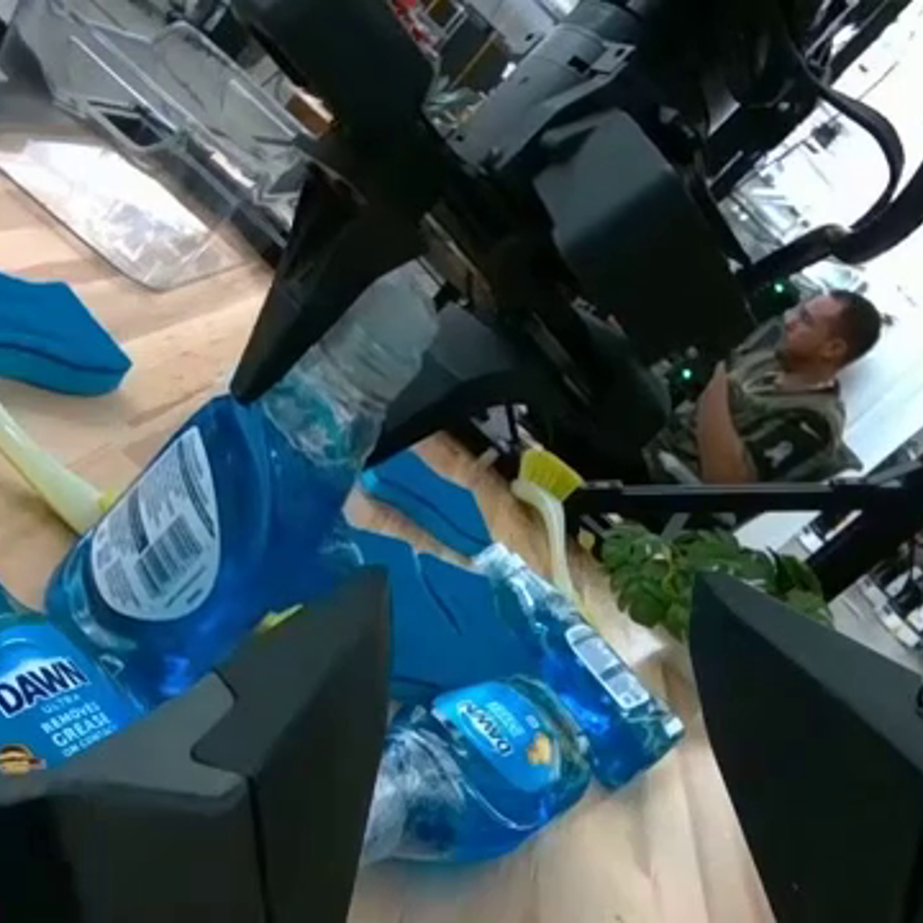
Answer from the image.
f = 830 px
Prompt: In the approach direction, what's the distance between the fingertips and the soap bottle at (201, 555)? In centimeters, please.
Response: 13.2

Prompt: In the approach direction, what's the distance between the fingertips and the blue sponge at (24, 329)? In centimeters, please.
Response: 28.2

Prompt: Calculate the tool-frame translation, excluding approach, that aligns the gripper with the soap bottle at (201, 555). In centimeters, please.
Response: left by 9.6, down by 5.5

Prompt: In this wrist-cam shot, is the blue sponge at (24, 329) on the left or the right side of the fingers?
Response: left

